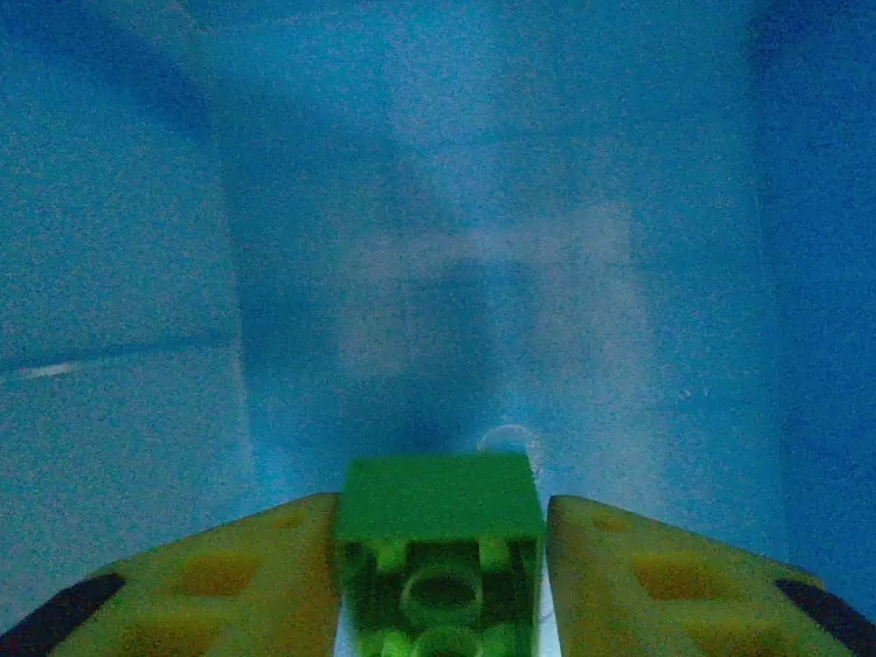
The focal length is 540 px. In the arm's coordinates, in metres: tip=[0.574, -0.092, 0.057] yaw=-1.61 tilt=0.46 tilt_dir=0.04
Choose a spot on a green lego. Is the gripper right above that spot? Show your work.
Green lego: pixel (440, 534)
Going straight down, the gripper lands at: (445, 523)
Error right in the image ≈ 0.000 m
Error up in the image ≈ 0.003 m
Image right, in the arm's axes = (cos(yaw), sin(yaw)) = (cos(-1.61), sin(-1.61)) = (-0.039, -0.999)
Image up, in the arm's axes = (-sin(yaw), cos(yaw)) = (0.999, -0.039)
Move = error right × image right + error up × image up = 0.000 × (-0.039, -0.999) + 0.003 × (0.999, -0.039) = (0.003, 0.000) m
Goal = tip + move = (0.574, -0.092) + (0.003, 0.000) = (0.577, -0.092) m
Distance to move = √(0.003² + 0.000²) = 0.003 m
Lined up (within 0.02 m)? 0.003 < 0.02, so yes
